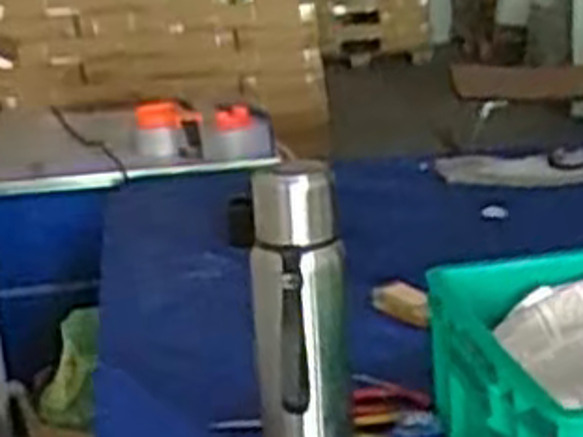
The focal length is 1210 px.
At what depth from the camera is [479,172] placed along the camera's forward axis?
164.7cm

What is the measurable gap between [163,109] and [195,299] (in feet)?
2.159

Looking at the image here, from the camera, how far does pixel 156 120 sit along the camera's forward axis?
1.947 metres

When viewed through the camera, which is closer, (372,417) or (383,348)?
(372,417)

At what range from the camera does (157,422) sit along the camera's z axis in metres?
1.069

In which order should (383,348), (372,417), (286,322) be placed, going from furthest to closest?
(383,348) > (372,417) > (286,322)

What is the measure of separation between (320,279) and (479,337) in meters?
0.129

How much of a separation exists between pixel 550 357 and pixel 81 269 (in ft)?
3.513

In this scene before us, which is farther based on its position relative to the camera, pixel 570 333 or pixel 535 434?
pixel 570 333

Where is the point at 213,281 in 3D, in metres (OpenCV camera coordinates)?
(-0.084, 0.069, 1.338)

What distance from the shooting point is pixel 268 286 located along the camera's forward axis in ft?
2.874

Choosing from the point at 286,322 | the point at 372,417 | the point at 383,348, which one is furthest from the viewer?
the point at 383,348

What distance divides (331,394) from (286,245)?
126mm

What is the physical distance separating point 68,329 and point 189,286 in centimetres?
22.7

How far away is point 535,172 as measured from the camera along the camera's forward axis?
65.12 inches

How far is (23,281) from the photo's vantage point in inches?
73.83

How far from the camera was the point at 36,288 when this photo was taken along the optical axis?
1.885m

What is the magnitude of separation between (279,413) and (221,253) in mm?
495

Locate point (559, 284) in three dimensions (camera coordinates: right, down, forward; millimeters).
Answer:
(212, 52, 937)

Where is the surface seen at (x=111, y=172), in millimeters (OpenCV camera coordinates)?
(-274, -69, 1887)

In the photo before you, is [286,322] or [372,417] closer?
[286,322]

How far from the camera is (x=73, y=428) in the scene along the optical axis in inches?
57.21

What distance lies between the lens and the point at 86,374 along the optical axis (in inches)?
57.72
